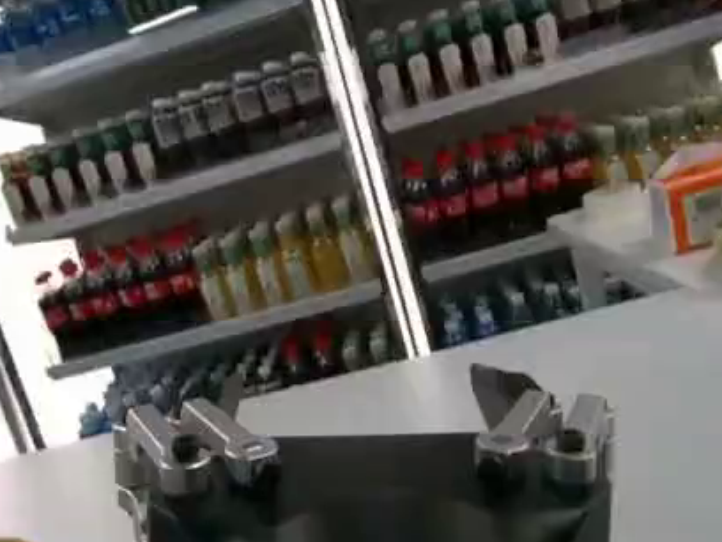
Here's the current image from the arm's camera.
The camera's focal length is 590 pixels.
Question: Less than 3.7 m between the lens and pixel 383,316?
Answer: yes

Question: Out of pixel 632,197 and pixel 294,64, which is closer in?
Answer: pixel 632,197

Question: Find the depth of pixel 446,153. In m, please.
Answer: 1.39 m

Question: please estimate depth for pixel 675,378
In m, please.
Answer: 0.45 m

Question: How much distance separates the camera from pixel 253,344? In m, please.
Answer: 1.65 m

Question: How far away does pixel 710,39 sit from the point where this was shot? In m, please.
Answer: 1.56 m

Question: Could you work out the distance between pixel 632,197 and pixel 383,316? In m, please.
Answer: 0.72 m

